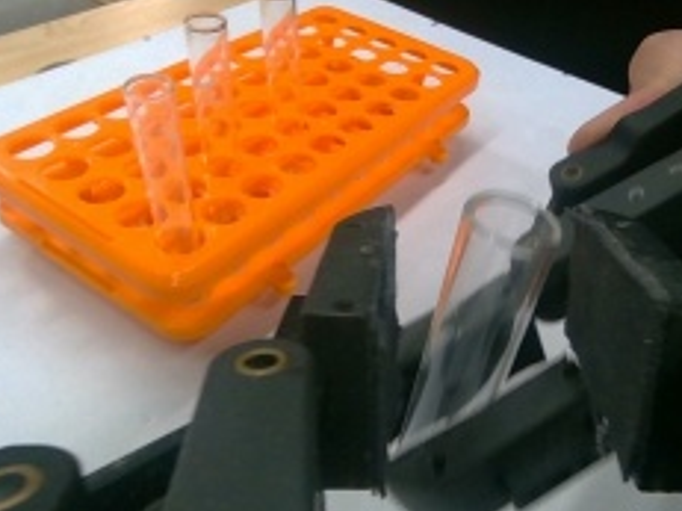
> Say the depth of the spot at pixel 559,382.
roughly 0.105m
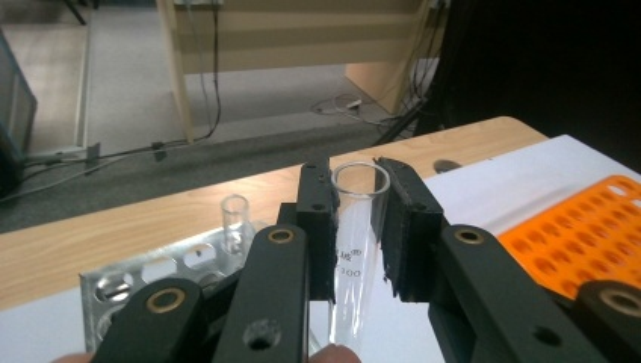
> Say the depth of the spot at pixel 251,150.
roughly 1.543m
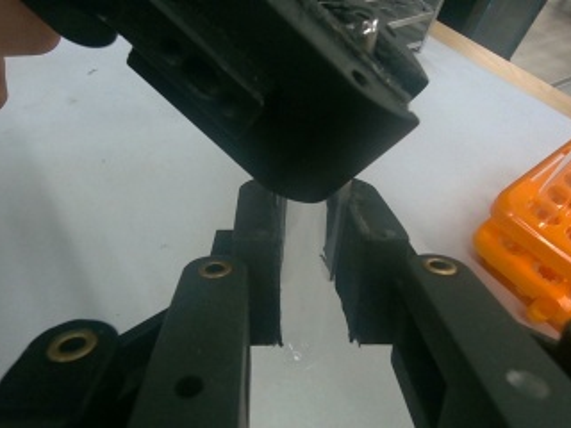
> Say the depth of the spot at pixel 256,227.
roughly 0.081m
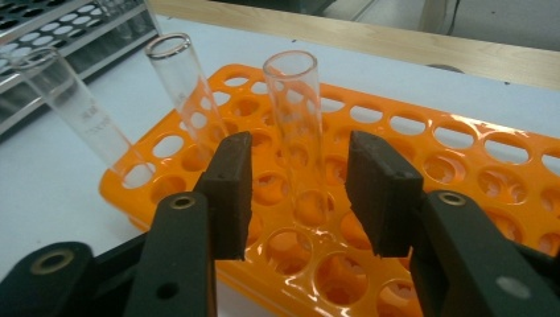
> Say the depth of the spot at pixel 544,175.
roughly 0.123m
